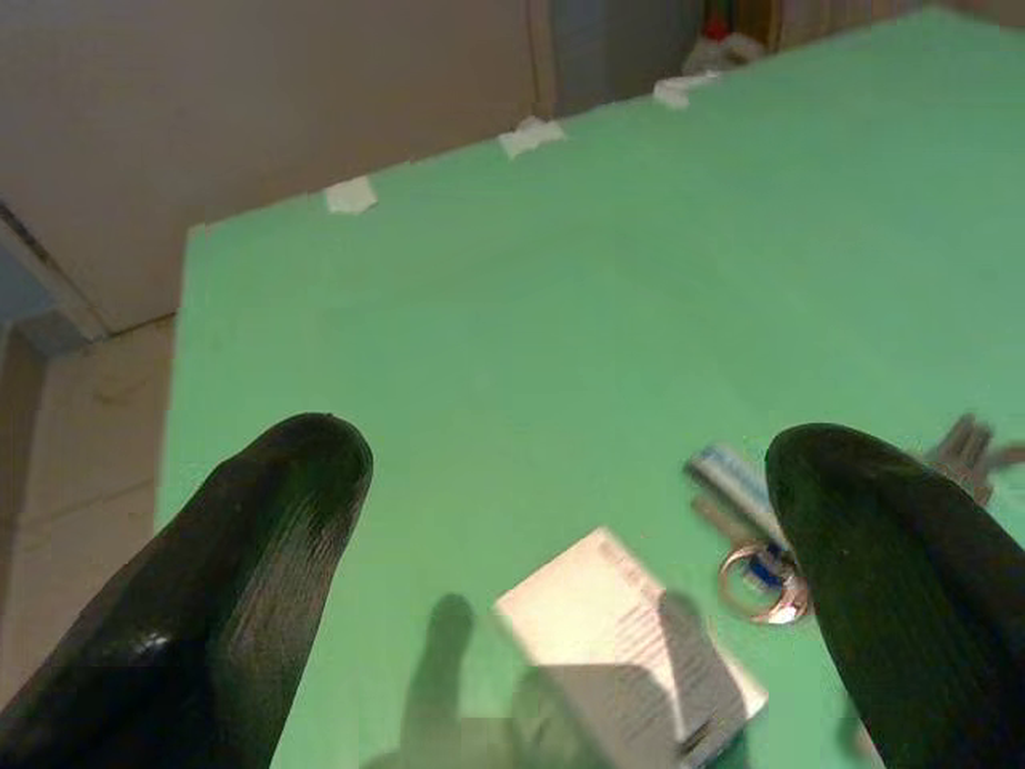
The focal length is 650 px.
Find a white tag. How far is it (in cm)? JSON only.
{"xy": [625, 635], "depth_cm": 21.6}
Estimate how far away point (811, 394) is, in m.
0.272
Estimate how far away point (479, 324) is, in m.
0.337
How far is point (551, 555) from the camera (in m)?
0.243
